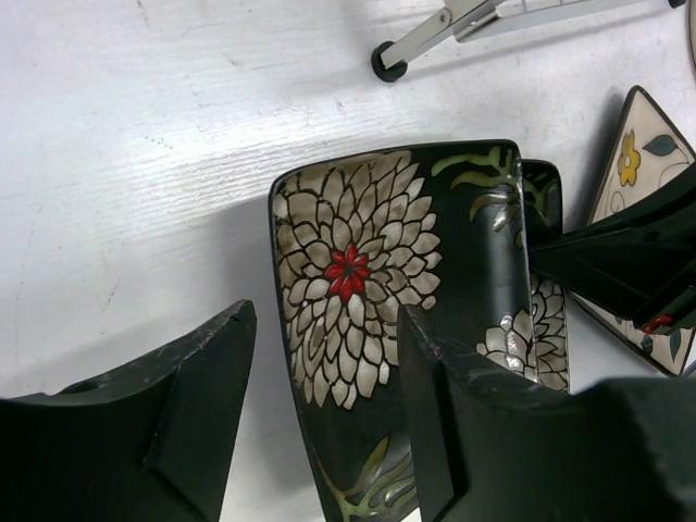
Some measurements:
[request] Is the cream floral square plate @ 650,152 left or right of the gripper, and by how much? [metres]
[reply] Centering the tool tip on the cream floral square plate @ 650,152 calls for a sideways translation of 0.299 m to the right.
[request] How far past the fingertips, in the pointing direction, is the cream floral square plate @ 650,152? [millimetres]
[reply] The fingertips would draw even with the cream floral square plate @ 650,152 after a forward move of 258 mm.
